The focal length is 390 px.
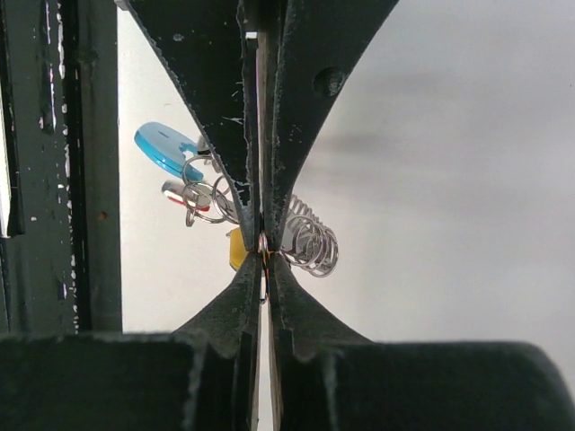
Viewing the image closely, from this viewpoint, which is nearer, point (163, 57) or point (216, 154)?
point (163, 57)

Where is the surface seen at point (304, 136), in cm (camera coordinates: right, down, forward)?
(0.4, -2.1, 10.6)

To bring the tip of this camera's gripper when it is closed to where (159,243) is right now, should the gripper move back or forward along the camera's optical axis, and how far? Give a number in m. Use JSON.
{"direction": "forward", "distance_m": 0.201}

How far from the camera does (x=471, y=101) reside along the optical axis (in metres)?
0.361

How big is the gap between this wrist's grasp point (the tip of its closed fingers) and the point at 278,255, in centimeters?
1.4

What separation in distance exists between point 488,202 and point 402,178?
98mm

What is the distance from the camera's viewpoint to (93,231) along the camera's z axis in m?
0.345

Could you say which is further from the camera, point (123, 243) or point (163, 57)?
point (123, 243)

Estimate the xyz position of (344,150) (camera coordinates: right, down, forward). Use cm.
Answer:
(5.1, -5.9, 35.4)

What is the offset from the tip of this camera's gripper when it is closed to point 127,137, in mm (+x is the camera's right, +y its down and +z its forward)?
(-127, -83, 170)

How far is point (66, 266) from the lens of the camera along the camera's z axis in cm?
33.7

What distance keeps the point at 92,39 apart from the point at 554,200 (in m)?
0.460

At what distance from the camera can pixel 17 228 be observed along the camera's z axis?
12.65 inches

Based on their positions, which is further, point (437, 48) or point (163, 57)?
point (437, 48)

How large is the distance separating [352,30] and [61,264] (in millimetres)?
346

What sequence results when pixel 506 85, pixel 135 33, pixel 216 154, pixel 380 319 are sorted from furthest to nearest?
pixel 380 319 → pixel 506 85 → pixel 135 33 → pixel 216 154

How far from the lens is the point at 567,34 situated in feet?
1.175

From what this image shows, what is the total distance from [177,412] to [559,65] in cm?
45.1

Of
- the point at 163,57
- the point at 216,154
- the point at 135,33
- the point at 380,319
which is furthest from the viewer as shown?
the point at 380,319

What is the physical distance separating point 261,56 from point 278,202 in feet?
0.158

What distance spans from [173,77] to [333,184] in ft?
0.930

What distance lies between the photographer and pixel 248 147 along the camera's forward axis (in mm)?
106

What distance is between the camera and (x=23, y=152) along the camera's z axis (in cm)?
30.6

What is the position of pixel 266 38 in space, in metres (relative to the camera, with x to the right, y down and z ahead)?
(-0.005, -0.040, 0.087)

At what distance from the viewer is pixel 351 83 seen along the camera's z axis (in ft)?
1.108

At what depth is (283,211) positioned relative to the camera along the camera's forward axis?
5.14 inches

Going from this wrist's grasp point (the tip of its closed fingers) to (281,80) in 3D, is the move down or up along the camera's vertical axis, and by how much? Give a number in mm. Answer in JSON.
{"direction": "up", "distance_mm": 49}
